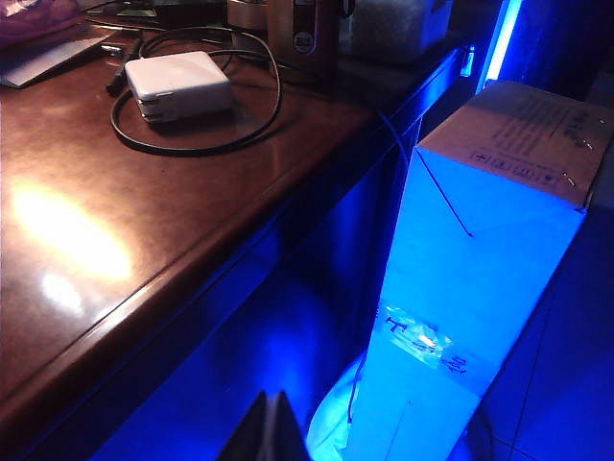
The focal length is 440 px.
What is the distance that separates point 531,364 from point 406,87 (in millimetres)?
933

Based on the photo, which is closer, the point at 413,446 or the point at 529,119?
the point at 529,119

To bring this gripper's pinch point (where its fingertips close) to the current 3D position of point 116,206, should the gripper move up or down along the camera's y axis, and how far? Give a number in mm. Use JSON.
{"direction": "up", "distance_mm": 52}

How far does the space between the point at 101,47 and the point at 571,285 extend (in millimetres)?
1371

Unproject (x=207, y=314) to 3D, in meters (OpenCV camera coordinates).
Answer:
(-0.064, 0.053, 0.269)

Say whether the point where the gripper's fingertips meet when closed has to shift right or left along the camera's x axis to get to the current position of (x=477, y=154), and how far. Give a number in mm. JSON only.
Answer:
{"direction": "right", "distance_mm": 123}

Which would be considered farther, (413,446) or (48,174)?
(413,446)

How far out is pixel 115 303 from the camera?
0.231m

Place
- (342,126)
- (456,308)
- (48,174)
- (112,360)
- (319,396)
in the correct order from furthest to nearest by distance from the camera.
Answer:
(319,396) → (342,126) → (456,308) → (48,174) → (112,360)

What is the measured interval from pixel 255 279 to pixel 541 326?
1.151 m

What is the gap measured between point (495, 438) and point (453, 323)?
2.529 ft

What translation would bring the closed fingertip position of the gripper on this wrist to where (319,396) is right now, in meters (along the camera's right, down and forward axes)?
(0.024, 0.305, 0.800)

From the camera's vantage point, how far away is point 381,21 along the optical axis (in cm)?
49.2

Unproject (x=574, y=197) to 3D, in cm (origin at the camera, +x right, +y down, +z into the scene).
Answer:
(15.9, -1.9, 26.7)

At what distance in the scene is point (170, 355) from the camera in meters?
0.249

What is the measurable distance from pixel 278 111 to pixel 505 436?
936mm

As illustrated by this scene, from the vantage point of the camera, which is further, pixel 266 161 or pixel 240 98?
pixel 240 98

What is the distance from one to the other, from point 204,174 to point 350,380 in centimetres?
71.5

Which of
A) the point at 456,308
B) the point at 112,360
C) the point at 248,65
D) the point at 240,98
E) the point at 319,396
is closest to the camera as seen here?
the point at 112,360

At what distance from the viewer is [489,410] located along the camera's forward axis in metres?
1.023

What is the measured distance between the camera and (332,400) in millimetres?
894

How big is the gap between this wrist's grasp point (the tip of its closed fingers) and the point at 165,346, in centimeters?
16.7

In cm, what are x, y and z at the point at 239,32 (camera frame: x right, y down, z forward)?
(-8.1, -21.7, 48.3)

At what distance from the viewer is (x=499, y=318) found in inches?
13.36

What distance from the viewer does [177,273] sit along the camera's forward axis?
0.821 feet

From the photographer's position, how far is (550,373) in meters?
1.100

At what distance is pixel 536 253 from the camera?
0.961 feet
